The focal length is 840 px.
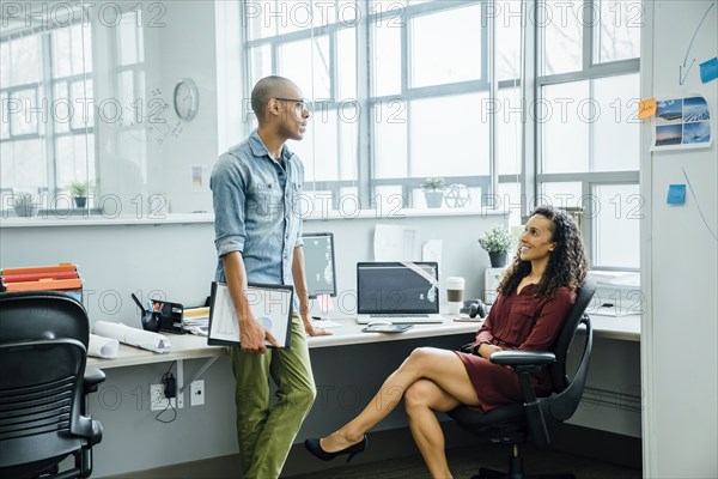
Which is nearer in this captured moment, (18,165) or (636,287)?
(636,287)

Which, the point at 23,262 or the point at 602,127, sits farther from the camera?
the point at 602,127

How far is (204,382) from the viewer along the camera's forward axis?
11.0 ft

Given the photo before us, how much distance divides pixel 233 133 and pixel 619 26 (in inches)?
107

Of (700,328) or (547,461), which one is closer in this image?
(700,328)

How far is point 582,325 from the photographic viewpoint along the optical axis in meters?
3.42

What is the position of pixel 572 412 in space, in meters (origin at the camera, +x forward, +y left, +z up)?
(2.98, -0.76, -0.61)

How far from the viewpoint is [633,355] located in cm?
348

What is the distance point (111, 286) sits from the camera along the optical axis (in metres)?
3.14

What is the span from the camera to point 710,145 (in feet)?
9.07

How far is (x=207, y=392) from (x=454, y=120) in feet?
7.61

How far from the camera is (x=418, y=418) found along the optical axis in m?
3.02

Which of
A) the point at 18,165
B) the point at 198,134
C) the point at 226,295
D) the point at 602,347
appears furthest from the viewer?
the point at 198,134

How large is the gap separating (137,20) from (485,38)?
2.15 metres

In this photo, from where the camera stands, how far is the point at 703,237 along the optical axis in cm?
280

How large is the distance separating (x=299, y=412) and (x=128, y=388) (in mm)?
771

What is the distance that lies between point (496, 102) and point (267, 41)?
2.11 metres

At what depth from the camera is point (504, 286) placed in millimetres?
3211

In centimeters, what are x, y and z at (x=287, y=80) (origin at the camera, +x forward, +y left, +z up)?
(281, 24, 53)

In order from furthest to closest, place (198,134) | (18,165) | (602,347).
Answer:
(198,134)
(18,165)
(602,347)

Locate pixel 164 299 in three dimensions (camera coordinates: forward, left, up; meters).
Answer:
(3.25, 0.75, -0.23)

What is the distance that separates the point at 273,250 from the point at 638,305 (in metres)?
1.74

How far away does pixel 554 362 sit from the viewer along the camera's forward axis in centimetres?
290
